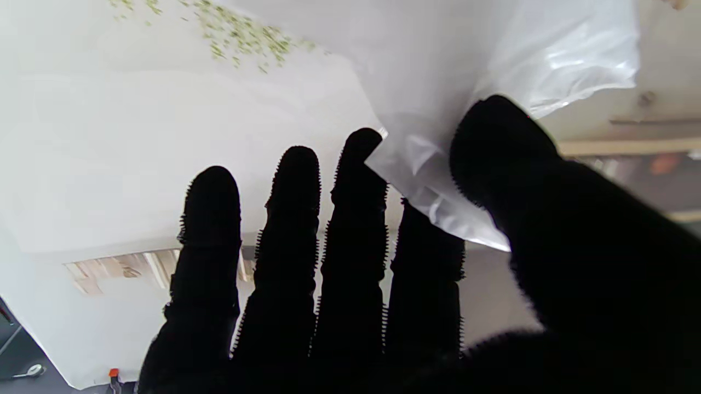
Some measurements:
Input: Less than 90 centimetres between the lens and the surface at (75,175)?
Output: Yes
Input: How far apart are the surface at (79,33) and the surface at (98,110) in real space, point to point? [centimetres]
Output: 12.5
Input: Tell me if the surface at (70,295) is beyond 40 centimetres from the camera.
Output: Yes
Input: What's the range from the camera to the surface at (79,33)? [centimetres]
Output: 46.9
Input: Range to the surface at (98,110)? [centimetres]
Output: 53.1
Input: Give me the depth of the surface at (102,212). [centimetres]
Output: 63.0
